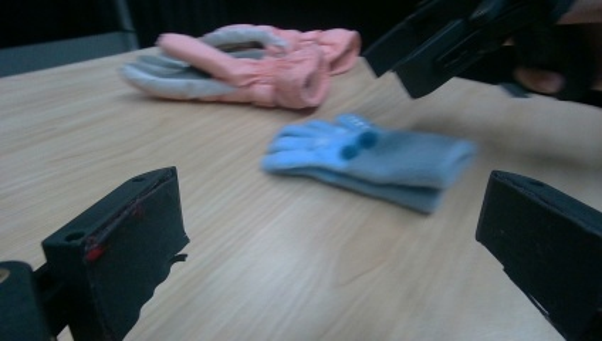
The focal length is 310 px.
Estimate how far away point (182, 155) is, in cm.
24.2
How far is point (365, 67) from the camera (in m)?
0.439
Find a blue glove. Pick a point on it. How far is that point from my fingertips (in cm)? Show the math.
Where the fingertips would meet: at (327, 191), depth ~ 11.4 cm
Blue glove: at (369, 158), depth ~ 20.6 cm
Forward = object depth - fingertip depth = 20.6 - 11.4 = 9.2 cm
Right of the fingertips ~ 3.6 cm
Down from the fingertips ~ -1.6 cm
Distance = sqrt(forward**2 + right**2 + down**2) = sqrt(9.2**2 + 3.6**2 + (-1.6)**2) = 10.0 cm
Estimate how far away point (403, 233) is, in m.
0.179
